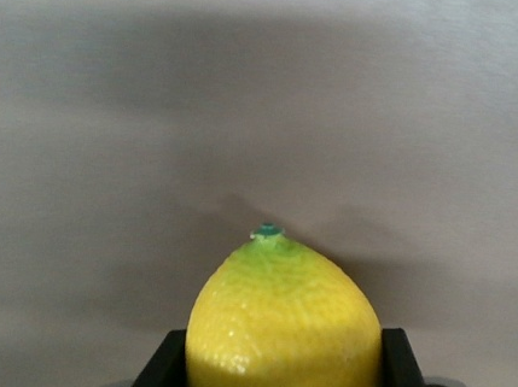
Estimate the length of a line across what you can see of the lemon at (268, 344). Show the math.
Actual span: about 5.7 cm
Edge pixels: (186, 344), (379, 344)
Apparent span = 379 - 186 = 193 px
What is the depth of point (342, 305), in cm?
13.7
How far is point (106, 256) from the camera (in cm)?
17.5
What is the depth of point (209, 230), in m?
0.169
